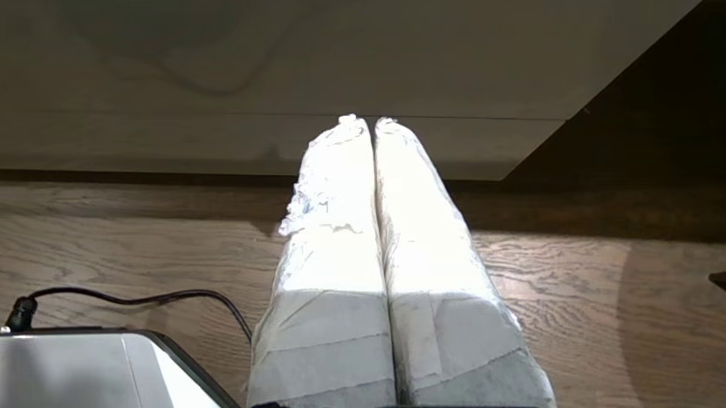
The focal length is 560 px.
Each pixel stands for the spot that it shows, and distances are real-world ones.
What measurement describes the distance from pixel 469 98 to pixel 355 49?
0.147 m

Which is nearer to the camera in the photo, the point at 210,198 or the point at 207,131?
the point at 207,131

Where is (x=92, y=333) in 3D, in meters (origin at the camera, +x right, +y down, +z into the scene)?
(-0.308, 0.147, 0.627)

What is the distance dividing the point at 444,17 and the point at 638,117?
705 millimetres

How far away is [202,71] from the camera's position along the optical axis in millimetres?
490

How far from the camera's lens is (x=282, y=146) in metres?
0.703

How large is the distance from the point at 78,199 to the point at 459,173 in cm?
62.1

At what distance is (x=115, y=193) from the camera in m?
0.916

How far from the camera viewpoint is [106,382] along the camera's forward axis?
61.7 centimetres

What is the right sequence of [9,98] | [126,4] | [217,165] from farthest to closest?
[217,165]
[9,98]
[126,4]

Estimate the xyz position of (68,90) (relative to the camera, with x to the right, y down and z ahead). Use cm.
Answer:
(-29.0, -11.2, 53.0)

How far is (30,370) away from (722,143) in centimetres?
108.4

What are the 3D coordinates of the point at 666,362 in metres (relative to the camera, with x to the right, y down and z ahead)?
(0.465, 0.243, 0.913)

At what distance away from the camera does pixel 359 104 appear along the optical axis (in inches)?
22.16

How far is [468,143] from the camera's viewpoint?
26.83 inches

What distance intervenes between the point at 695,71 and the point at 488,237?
0.478m

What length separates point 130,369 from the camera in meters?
0.621

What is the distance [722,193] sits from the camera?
96.8cm

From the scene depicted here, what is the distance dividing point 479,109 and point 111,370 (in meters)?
0.489

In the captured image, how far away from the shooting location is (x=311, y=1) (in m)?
0.380

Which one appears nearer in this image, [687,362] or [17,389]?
[17,389]

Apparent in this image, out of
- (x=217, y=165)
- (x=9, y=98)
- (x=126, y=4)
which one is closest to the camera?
(x=126, y=4)
